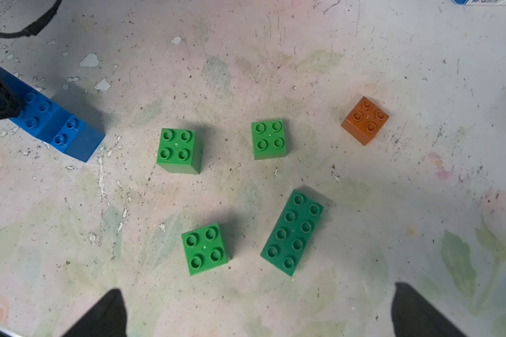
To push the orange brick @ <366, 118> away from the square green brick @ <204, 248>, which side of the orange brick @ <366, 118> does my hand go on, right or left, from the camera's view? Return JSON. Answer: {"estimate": "left"}
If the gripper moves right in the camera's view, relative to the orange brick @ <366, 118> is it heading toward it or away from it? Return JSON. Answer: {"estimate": "toward it"}
